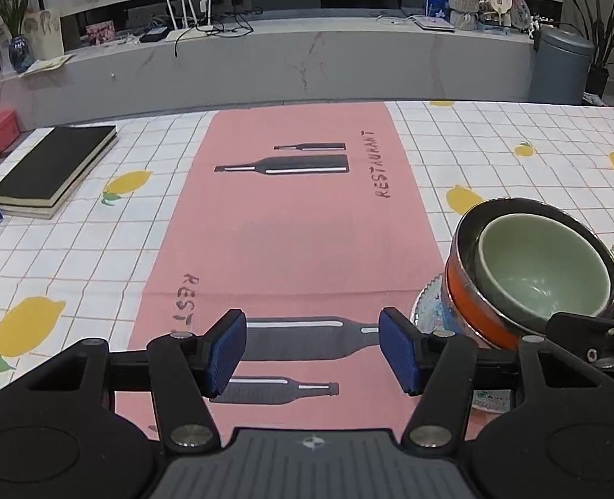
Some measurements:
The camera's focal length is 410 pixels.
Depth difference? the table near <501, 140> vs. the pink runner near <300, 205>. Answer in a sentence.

I'd say 10.0 cm.

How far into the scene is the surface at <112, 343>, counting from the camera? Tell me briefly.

Close to 32.8 cm.

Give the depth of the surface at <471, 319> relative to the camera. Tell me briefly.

22.1 cm.

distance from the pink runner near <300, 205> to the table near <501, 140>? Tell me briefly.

Just about 34.3 cm.

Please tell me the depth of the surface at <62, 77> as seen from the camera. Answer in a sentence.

Its depth is about 145.0 cm.

